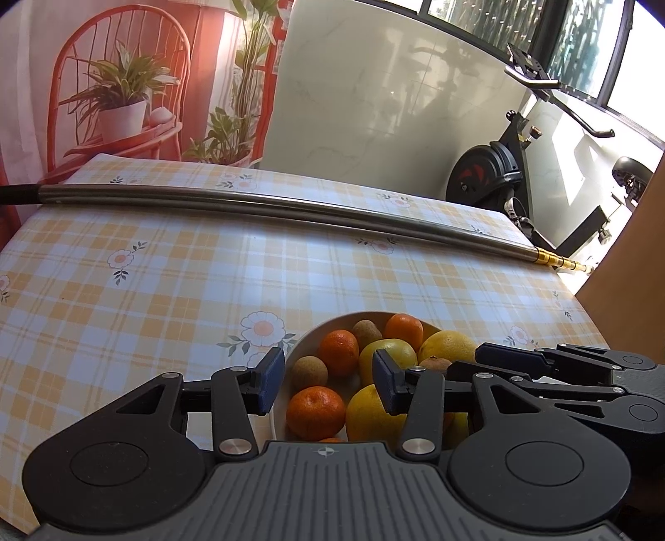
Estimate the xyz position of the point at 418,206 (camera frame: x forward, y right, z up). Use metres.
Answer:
(0.539, 0.168, 0.136)

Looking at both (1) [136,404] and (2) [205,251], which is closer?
(1) [136,404]

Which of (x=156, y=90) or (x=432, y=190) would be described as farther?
(x=432, y=190)

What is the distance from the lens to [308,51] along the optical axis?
106.0 centimetres

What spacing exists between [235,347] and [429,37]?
152.6 centimetres

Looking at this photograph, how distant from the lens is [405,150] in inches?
57.11

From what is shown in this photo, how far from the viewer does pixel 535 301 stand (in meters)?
0.40

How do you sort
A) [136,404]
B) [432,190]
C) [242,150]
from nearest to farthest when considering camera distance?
1. [136,404]
2. [242,150]
3. [432,190]

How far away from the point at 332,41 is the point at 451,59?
58.2 centimetres

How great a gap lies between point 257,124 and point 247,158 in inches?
5.61

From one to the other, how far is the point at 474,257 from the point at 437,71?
1243mm

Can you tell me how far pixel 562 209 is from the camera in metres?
1.04

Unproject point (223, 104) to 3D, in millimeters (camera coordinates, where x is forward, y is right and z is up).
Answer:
(849, -331, 569)

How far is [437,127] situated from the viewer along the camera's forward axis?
1.37 meters

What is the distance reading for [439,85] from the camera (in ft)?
4.02

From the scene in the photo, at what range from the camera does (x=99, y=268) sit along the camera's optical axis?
10.32 inches

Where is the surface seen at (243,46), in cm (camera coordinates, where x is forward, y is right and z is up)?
(75.6, -26.2, 74.3)

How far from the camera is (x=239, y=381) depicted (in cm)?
9.7

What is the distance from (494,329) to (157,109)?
0.85 m

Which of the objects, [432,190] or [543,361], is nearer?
[543,361]

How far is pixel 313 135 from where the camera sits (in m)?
1.33

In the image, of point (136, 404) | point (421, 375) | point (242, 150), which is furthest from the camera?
point (242, 150)

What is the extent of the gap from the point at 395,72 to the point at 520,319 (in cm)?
129.4
